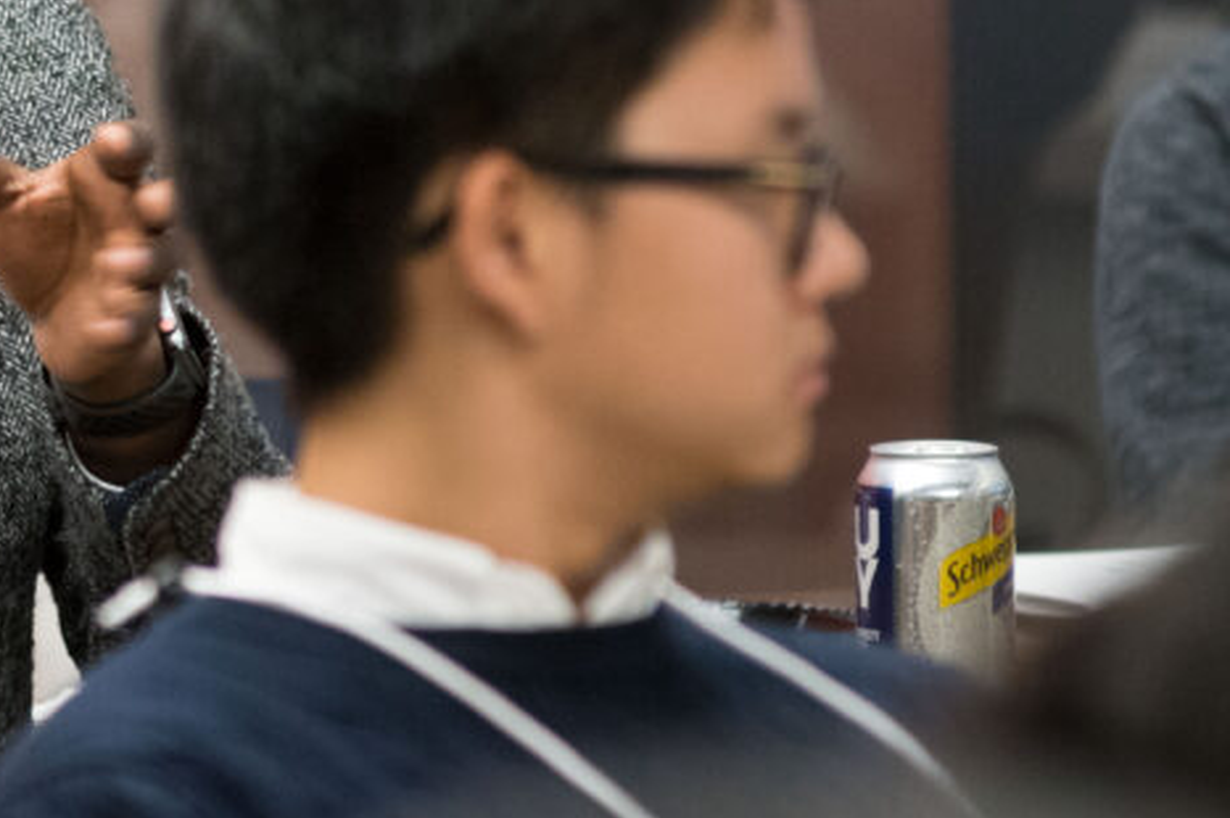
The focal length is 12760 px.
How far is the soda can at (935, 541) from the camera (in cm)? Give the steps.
Edge pixels: (938, 439), (938, 661)
Physical span ≈ 10.6 cm
Span in the image = 661 - 439 = 222 px
Depth = focal length * physical span / span in the image = 12760 * 10.6 / 222 = 609.3 cm
